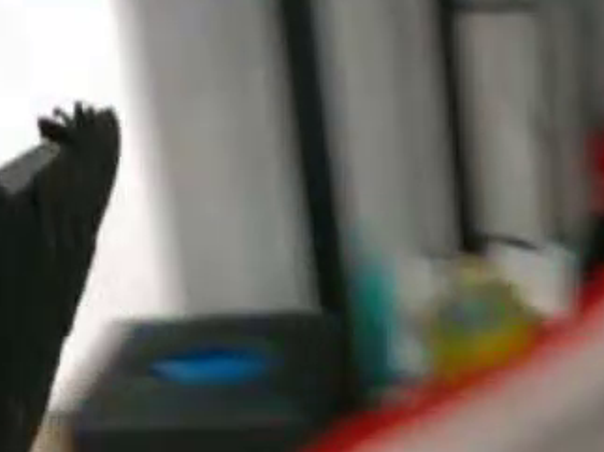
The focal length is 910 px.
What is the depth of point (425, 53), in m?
1.417
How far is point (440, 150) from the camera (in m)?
1.454
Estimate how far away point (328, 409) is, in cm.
70.7
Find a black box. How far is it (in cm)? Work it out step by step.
Location: (197, 406)
Opposite edges: (72, 442), (332, 422)
Apparent size = √((332 - 72)² + (442 - 422)²) = 261 px
Real size ≈ 19.4 cm
Distance = focal length · real size / apparent size = 910 · 19.4 / 261 = 67.6 cm
